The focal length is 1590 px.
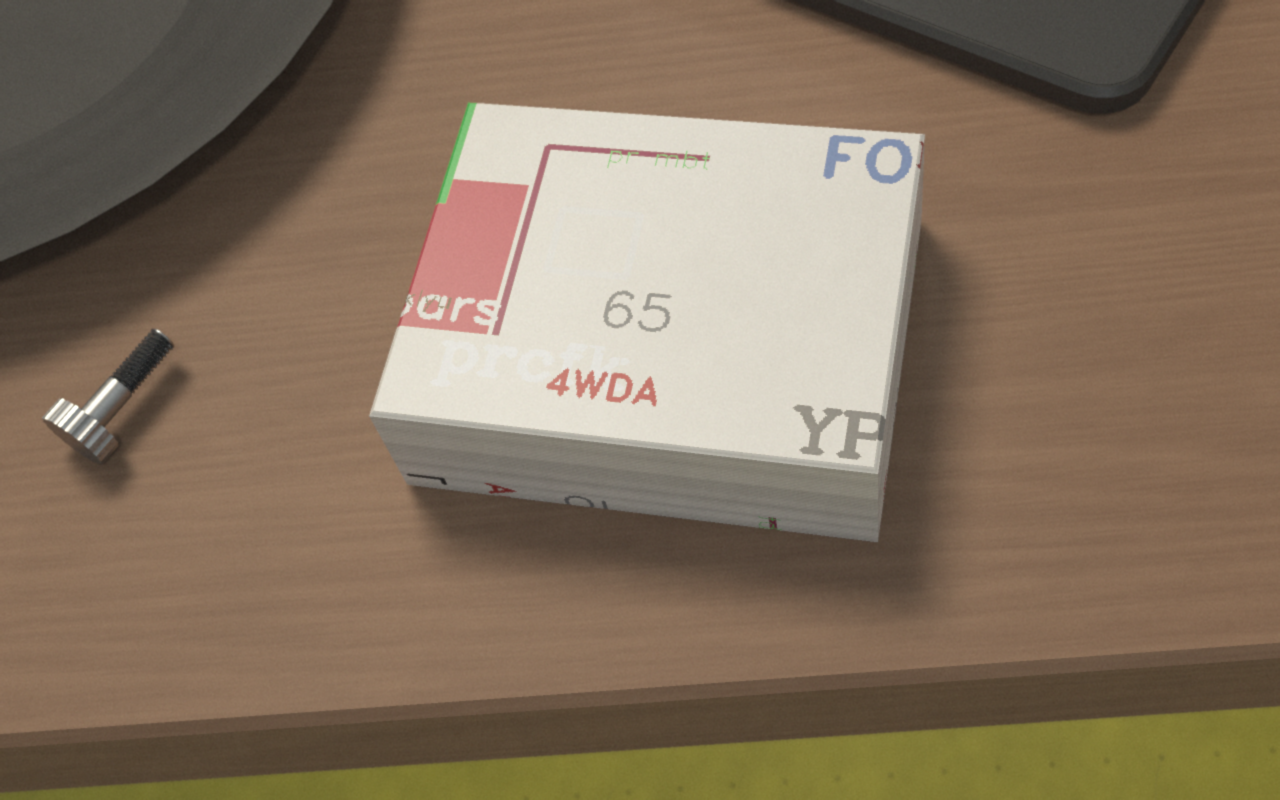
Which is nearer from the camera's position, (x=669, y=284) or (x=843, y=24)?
(x=669, y=284)

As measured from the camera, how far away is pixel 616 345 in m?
0.282

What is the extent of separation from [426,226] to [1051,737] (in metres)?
0.663

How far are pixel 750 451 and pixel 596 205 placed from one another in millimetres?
60

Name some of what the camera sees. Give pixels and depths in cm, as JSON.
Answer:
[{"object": "bolt", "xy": [106, 401], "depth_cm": 31.3}]

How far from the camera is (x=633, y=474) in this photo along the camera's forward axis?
0.924 ft

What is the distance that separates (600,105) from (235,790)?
0.702 m

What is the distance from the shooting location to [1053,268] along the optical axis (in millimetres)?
312

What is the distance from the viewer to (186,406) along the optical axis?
32.1 centimetres

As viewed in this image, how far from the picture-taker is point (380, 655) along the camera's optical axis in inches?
11.36

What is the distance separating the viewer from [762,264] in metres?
0.287

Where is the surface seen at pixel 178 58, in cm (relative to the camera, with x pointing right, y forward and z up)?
(-10.4, 36.0, 7.7)

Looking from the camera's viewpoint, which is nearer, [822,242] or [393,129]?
[822,242]

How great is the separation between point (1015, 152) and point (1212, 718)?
2.145ft

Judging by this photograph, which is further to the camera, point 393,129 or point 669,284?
point 393,129

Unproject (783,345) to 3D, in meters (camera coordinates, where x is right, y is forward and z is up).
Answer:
(0.025, 0.278, 0.009)

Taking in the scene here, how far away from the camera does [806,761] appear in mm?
907

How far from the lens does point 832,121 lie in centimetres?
33.7
